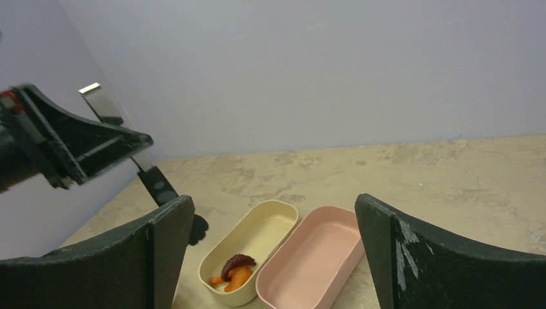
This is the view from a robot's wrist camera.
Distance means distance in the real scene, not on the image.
The distance from the spot at pixel (29, 80) to the spot at pixel (371, 29) is 805 millimetres.
The z-distance from the camera to the spot at pixel (371, 29) is 527 millimetres.
The depth at the spot at pixel (457, 227) is 413 millimetres.
Along the camera's viewing axis, the spot at pixel (161, 89) is 794 millimetres out.
Between the spot at pixel (78, 113) and the spot at pixel (474, 219), the one closer to the camera is the spot at pixel (474, 219).
The spot at pixel (29, 80) appears at a camera distance of 680 millimetres.
